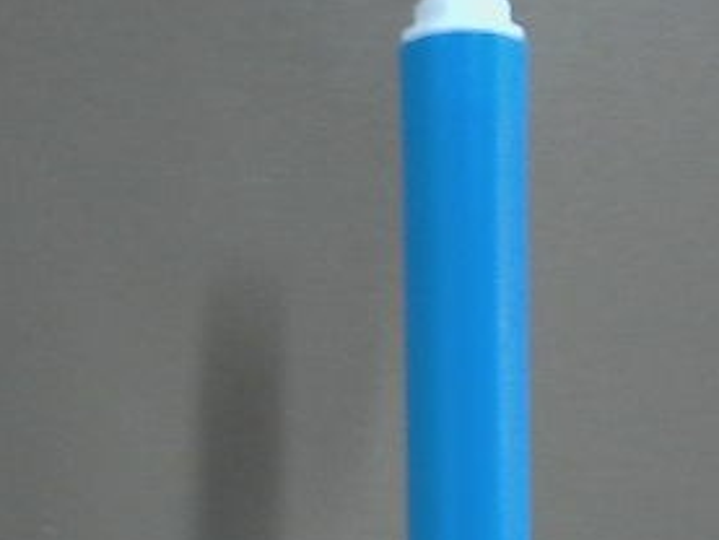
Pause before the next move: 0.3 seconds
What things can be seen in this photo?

A blue cylinder with a white end and a blurry dark shadow on a plain grey background.

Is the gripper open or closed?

Can't tell, no gripper is visible

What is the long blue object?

It is a smooth cylinder that looks like the body of a marker or pen.

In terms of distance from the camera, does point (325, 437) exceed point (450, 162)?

yes

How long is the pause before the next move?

0.3 seconds

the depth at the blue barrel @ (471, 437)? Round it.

14 cm, roughly.

